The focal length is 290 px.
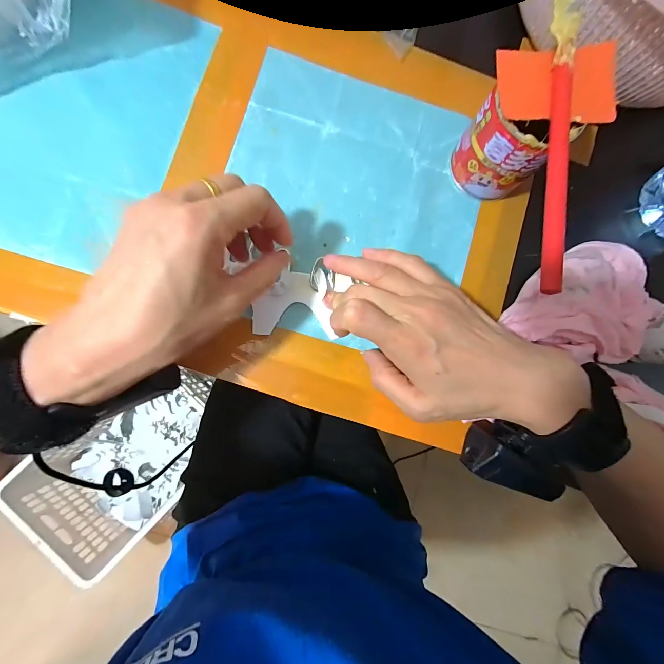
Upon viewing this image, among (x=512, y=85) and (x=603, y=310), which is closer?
(x=512, y=85)

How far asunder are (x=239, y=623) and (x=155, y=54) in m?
0.440

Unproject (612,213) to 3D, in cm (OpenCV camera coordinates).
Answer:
(27.8, -11.7, 29.1)

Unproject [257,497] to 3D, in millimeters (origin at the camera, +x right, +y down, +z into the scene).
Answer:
(-92, 206, 366)

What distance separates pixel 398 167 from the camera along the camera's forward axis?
0.258 metres

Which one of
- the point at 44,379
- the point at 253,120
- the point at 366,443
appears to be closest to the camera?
the point at 44,379

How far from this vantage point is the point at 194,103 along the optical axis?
0.821 feet

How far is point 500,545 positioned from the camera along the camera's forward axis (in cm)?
94.0

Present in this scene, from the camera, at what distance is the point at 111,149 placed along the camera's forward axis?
24.3 cm

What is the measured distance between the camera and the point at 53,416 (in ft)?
0.443

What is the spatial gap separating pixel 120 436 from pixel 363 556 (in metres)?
0.853

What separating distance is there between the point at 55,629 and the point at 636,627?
1343mm

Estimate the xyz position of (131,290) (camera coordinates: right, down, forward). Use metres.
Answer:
(-0.094, -0.019, 0.138)

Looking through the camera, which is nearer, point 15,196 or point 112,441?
point 15,196

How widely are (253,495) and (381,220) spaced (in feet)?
1.157

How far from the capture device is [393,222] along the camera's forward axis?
0.254m

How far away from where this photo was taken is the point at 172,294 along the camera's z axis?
14.1 centimetres

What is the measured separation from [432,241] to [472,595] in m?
1.262

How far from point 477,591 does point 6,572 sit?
55.95 inches

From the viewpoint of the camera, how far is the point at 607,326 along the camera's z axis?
0.226 m

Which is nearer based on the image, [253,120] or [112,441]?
[253,120]

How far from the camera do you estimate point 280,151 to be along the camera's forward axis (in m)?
0.255

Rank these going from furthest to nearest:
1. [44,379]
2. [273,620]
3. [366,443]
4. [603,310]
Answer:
[366,443] → [603,310] → [273,620] → [44,379]
